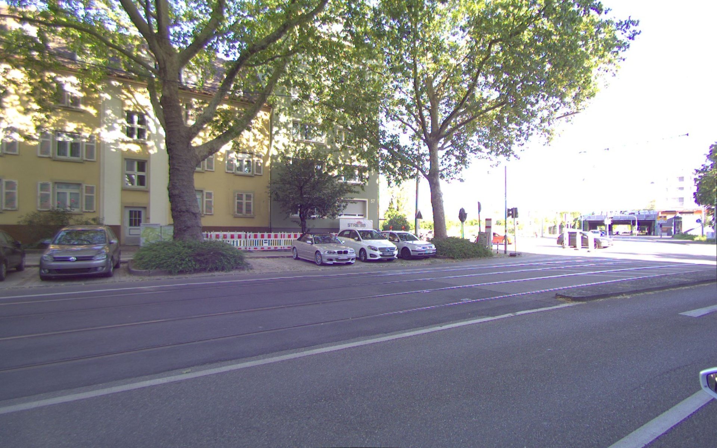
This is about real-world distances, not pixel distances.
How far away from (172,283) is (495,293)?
25.1 ft

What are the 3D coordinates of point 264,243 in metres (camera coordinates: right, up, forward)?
(-5.60, -0.93, 21.42)

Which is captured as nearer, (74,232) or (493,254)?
(74,232)

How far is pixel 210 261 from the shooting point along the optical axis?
1315 cm

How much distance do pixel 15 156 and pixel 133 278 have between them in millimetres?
16131

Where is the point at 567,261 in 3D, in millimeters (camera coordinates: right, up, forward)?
(8941, -1443, 15916)

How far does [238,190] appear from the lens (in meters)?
26.8

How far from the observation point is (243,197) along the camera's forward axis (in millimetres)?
26968

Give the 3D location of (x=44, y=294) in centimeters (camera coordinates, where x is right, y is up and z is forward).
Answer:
(-664, -137, 771)

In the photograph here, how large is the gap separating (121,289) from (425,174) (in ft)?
59.1

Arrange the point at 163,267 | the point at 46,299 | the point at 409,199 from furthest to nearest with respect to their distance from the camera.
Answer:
the point at 409,199, the point at 163,267, the point at 46,299

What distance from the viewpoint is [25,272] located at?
11853 millimetres

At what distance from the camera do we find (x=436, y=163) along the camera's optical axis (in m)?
27.0

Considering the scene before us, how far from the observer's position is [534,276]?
10.9 meters

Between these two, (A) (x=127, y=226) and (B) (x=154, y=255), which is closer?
(B) (x=154, y=255)

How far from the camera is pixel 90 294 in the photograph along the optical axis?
300 inches

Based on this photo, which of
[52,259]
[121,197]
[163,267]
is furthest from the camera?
[121,197]

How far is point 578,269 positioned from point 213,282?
38.1ft

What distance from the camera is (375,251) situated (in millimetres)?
17398

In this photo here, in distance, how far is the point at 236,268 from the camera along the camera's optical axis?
13388 millimetres

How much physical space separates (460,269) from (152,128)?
2149 cm

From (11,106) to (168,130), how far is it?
13720mm

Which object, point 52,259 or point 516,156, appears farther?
point 516,156
